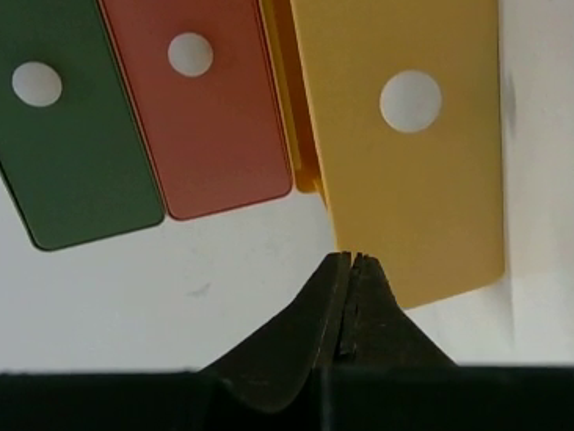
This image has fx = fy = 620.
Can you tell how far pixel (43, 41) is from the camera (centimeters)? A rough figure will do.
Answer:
31 centimeters
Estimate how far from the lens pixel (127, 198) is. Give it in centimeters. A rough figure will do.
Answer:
35 centimeters
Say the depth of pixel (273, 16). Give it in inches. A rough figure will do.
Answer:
12 inches
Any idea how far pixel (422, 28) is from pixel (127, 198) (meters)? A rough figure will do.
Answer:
0.21 meters
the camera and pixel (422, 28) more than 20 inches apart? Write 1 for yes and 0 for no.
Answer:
0
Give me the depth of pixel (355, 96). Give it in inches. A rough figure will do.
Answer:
8 inches
